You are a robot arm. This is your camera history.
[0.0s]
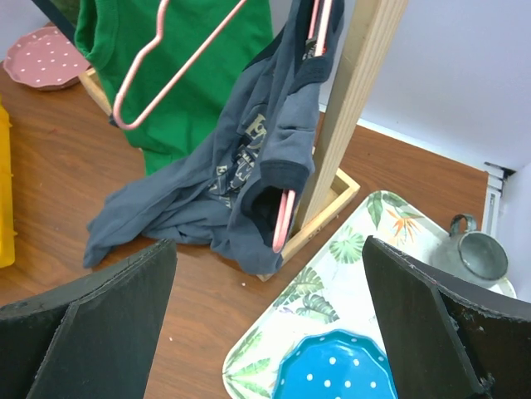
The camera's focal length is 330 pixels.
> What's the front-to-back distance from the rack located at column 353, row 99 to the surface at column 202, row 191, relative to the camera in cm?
21.9 cm.
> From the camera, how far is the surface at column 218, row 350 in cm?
50.0 cm.
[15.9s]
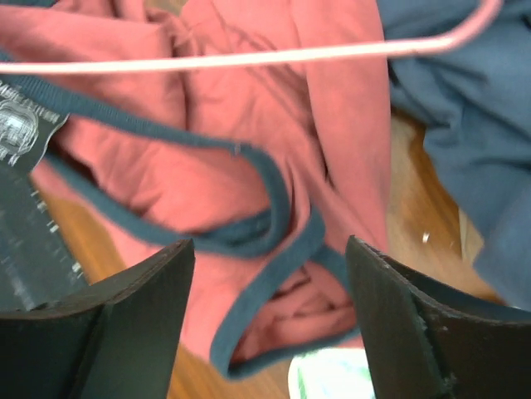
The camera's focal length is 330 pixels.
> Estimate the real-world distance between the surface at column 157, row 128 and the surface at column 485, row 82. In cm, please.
18.7 cm.
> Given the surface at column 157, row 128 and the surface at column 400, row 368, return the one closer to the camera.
The surface at column 400, row 368.
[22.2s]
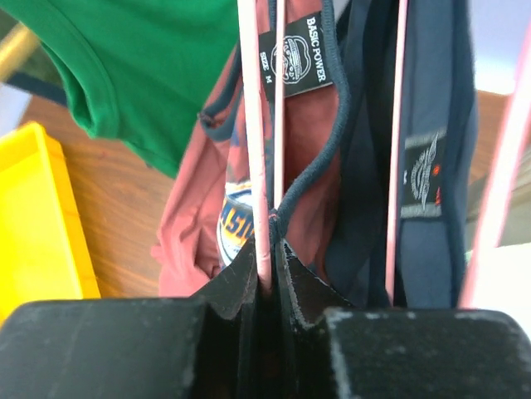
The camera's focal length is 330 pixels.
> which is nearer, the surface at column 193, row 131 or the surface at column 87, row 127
The surface at column 87, row 127.
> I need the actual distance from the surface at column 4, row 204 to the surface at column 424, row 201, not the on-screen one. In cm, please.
79.2 cm.
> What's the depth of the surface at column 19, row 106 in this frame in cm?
68.5 cm.
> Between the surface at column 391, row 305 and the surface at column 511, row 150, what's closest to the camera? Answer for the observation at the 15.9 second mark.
The surface at column 391, row 305.
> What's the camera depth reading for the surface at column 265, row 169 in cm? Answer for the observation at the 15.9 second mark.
19.8 cm.
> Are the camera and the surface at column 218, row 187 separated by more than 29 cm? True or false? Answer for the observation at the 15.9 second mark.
False.
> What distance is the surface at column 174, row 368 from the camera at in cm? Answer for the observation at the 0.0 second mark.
48.5 cm.
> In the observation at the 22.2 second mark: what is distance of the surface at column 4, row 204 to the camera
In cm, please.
65.1 cm.
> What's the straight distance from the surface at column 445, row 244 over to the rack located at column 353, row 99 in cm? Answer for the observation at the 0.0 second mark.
36.4 cm.
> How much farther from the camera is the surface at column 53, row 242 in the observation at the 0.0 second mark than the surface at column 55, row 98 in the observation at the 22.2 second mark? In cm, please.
24.8 cm.
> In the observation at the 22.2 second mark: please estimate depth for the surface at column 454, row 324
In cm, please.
3.3 cm.
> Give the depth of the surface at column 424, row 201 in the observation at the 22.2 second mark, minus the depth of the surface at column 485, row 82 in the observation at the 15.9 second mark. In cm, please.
-3.5 cm.
